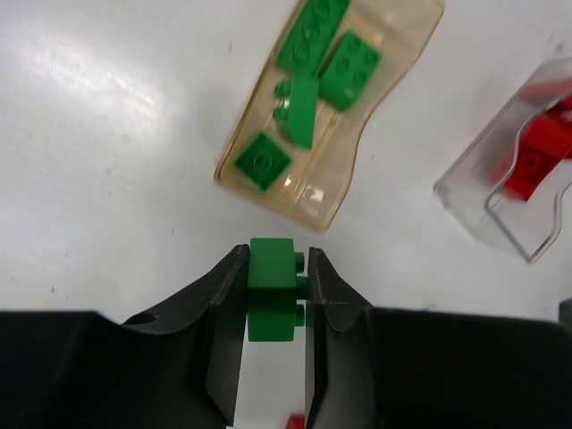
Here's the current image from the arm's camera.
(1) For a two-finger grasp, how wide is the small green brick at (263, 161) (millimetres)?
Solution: 30 millimetres
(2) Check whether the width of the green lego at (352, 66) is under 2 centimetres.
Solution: no
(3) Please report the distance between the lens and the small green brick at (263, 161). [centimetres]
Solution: 24.7 centimetres
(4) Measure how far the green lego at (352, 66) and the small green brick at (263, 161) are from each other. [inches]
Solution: 3.6 inches
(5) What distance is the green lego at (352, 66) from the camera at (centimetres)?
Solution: 24.7 centimetres
